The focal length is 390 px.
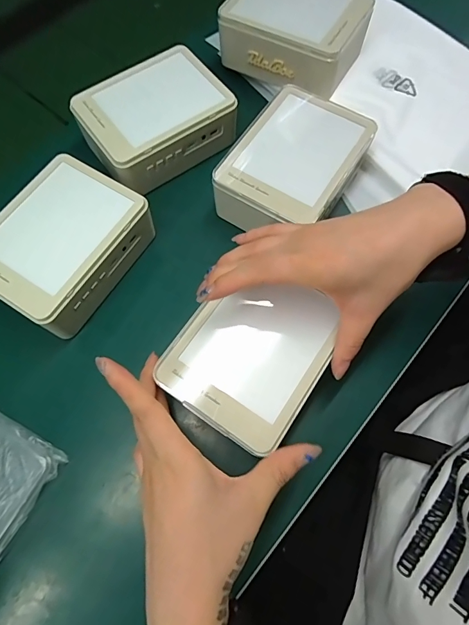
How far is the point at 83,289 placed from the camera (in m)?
0.33

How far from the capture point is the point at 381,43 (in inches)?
17.63

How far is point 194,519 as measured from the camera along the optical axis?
0.22 metres

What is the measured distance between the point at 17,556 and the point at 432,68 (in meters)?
0.61

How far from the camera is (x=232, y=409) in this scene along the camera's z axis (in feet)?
0.92

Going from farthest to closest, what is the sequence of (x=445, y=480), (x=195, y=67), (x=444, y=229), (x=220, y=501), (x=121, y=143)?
(x=195, y=67) > (x=121, y=143) > (x=445, y=480) > (x=444, y=229) > (x=220, y=501)

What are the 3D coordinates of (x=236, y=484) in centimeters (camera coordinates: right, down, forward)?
(0.1, 10.5, 23.8)

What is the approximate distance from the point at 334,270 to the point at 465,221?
90 mm

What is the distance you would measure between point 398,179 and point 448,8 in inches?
23.69

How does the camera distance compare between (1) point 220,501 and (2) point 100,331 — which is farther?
(2) point 100,331

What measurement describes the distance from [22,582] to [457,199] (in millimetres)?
406

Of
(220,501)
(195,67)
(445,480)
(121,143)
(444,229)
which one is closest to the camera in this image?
(220,501)

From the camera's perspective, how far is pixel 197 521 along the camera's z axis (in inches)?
8.63

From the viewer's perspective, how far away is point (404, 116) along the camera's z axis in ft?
1.40

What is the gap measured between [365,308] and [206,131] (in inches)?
9.67

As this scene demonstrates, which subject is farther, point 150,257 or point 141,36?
point 141,36

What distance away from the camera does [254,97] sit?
461 mm

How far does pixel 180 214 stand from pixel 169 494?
272 millimetres

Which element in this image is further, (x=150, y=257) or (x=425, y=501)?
(x=150, y=257)

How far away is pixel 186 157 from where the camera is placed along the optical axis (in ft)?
1.29

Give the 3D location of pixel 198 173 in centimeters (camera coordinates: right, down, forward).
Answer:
(-3.8, -14.9, 41.4)

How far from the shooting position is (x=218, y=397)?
28.2 centimetres

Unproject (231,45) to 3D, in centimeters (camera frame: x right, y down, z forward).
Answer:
(-0.3, -29.1, 42.3)
